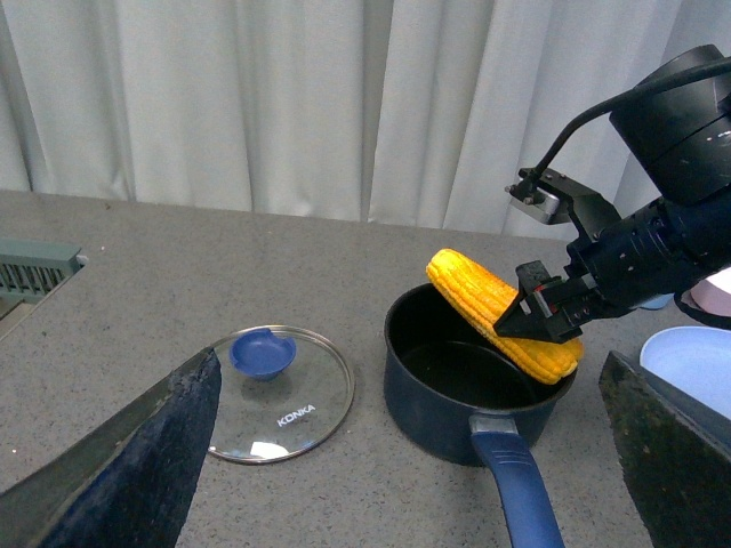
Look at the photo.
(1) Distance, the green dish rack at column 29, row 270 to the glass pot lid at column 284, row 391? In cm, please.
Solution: 45.5cm
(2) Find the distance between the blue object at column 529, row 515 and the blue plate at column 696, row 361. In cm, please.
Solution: 37.2cm
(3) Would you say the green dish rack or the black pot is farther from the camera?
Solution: The green dish rack
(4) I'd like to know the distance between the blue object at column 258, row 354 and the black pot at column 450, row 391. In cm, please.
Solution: 18.9cm
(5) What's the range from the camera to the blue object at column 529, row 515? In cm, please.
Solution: 26.2cm
